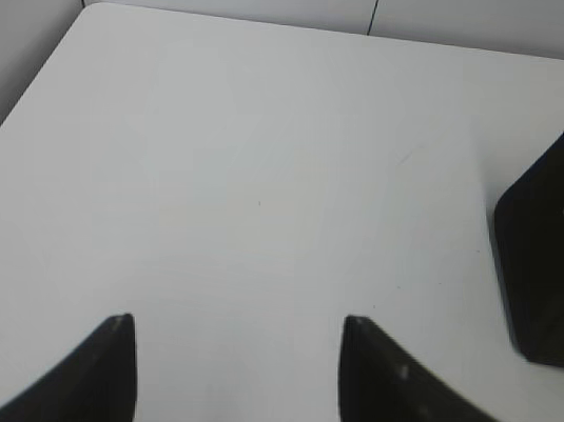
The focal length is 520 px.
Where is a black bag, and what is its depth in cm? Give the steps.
Pixel: (532, 265)
Edges: (527, 171), (527, 359)
Size in pixels = 359 - 171 = 188 px
True size: about 13.4 cm
Depth = focal length * true size / size in pixels = 520 * 13.4 / 188 = 37.1 cm
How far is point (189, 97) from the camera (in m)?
0.500
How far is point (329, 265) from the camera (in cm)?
37.7
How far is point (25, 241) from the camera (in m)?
0.370
